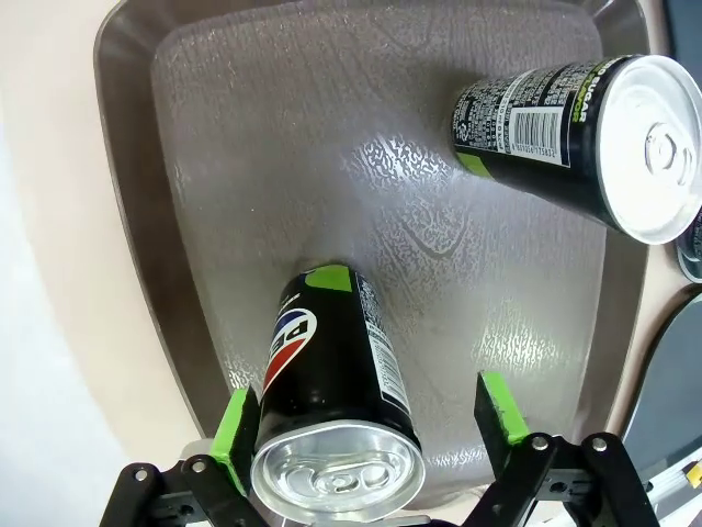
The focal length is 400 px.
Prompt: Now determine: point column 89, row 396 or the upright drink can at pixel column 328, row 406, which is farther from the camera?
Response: My answer is point column 89, row 396.

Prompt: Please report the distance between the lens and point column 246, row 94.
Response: Estimated at 17.1 cm.

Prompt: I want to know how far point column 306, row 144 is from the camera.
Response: Close to 18.2 cm.

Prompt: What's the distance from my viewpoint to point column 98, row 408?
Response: Somewhere near 23.4 cm.

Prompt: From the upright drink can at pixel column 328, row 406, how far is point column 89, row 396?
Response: About 22.6 cm, straight-line.

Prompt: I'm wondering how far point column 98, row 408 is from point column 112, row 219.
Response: Around 14.6 cm, point to point.

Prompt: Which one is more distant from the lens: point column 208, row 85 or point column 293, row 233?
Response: I'd go with point column 293, row 233.

